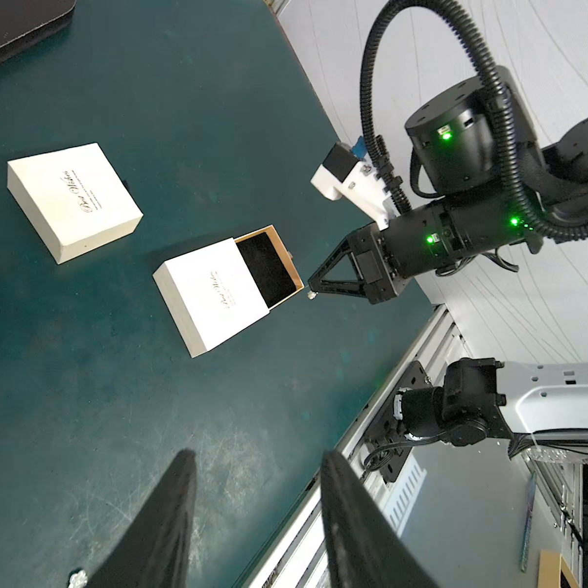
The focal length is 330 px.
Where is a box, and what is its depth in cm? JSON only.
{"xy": [67, 190], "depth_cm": 28.1}
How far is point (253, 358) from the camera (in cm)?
37.7
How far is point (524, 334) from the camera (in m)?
0.621
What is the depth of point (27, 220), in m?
0.286
